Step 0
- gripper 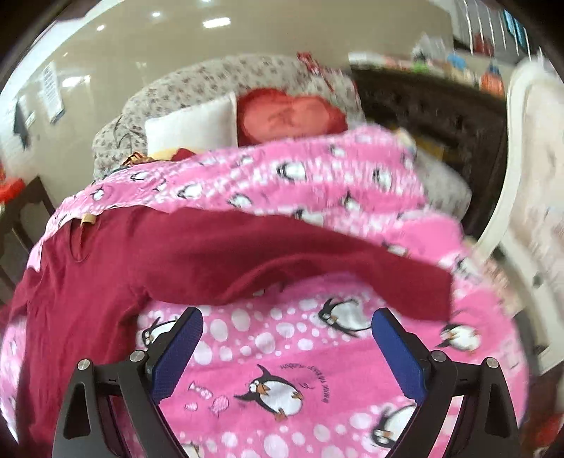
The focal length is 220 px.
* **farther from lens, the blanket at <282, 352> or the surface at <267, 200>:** surface at <267, 200>
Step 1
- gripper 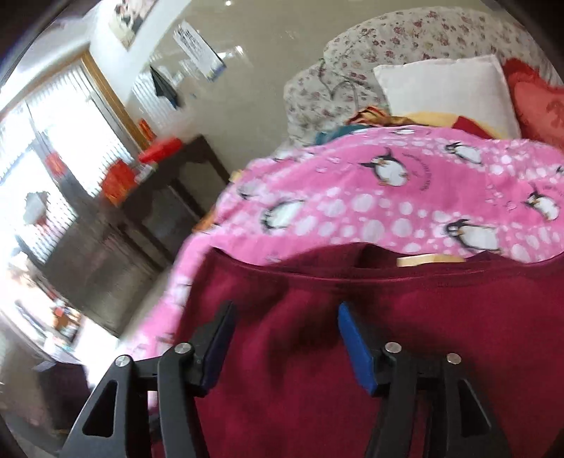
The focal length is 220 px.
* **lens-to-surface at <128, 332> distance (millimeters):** 1629
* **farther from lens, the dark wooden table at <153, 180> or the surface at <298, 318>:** dark wooden table at <153, 180>
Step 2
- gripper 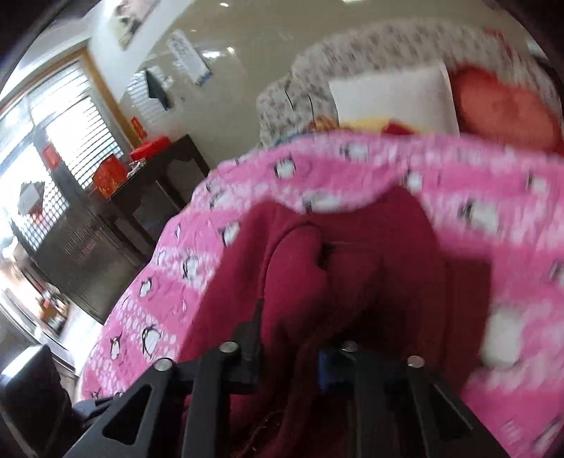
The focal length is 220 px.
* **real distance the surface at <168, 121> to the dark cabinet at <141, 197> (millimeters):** 776
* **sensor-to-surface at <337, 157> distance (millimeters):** 318
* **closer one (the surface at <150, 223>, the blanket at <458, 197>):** blanket at <458, 197>
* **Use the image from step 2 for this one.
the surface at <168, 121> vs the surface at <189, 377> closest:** surface at <189, 377>
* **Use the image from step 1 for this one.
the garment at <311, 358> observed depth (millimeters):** 120
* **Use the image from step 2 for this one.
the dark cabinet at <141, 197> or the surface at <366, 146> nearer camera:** surface at <366, 146>
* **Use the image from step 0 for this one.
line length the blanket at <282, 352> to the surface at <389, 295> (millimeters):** 122
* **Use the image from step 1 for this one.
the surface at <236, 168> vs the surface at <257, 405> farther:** surface at <236, 168>
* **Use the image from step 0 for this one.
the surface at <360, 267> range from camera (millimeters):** 221
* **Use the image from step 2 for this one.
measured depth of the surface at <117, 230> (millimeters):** 1712
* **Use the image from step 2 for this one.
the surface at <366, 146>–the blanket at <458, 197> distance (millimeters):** 193
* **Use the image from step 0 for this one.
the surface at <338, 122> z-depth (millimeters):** 702
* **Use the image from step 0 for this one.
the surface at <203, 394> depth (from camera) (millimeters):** 150
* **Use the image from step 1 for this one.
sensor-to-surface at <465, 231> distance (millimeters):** 127
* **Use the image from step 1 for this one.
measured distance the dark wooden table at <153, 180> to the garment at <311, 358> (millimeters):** 1511
